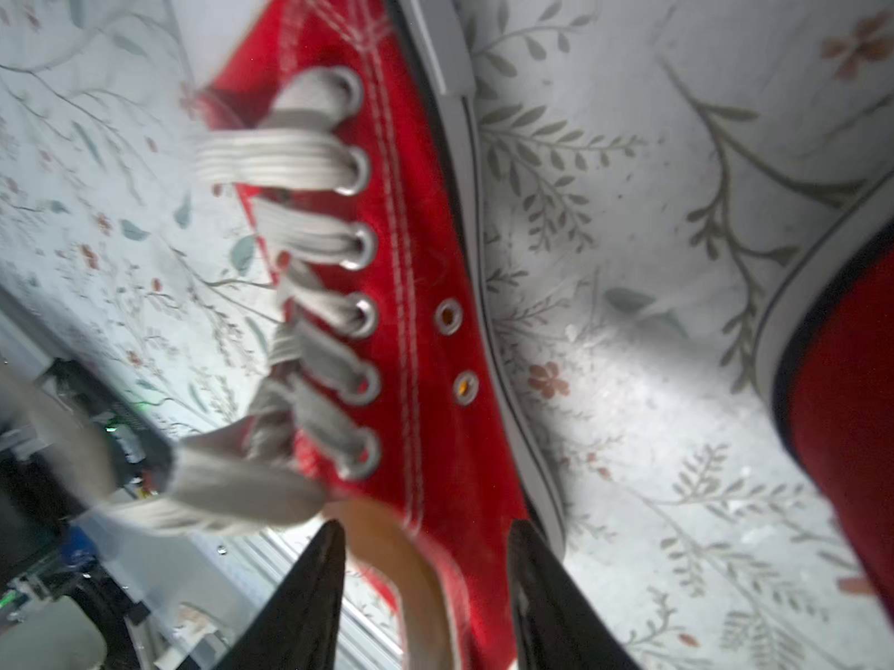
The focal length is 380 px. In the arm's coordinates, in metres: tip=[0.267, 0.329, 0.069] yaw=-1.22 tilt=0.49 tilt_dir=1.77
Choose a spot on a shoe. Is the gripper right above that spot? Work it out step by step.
Shoe: pixel (336, 110)
Spot straight below the gripper: (439, 530)
Offset right in the picture ~ -0.031 m
Offset up in the picture ~ 0.092 m
Picture right, in the arm's axes = (cos(yaw), sin(yaw)) = (cos(-1.22), sin(-1.22)) = (0.344, -0.939)
Picture up, in the arm's axes = (-sin(yaw), cos(yaw)) = (0.939, 0.344)
Move = offset right * picture right + offset up * picture up = -0.031 * (0.344, -0.939) + 0.092 * (0.939, 0.344) = (0.076, 0.061) m
Target = tip + move = (0.267, 0.329) + (0.076, 0.061) = (0.343, 0.390) m
Distance to move = sqrt(0.076**2 + 0.061**2) = 0.097 m
Lined up (within 0.02 m)? 0.097 >= 0.02, so no
